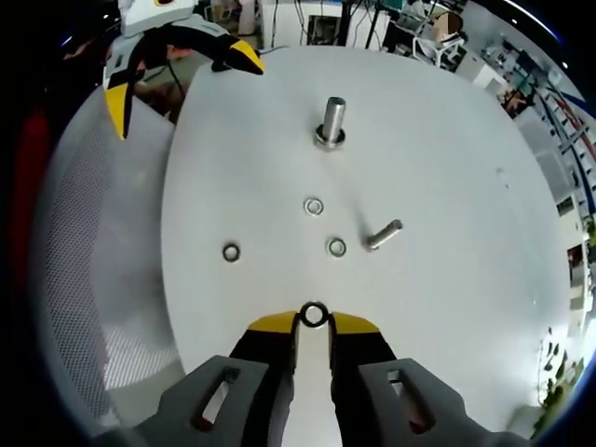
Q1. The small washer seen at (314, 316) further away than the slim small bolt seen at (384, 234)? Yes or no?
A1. no

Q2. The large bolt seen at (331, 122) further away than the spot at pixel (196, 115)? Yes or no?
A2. no

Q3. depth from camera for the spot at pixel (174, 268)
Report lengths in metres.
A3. I'd say 0.171 m.

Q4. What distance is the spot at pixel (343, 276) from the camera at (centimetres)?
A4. Looks like 17.7 cm.

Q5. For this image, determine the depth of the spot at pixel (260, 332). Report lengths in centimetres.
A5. Depth: 7.7 cm.

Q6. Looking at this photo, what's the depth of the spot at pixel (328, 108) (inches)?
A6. It's about 6.7 in away.

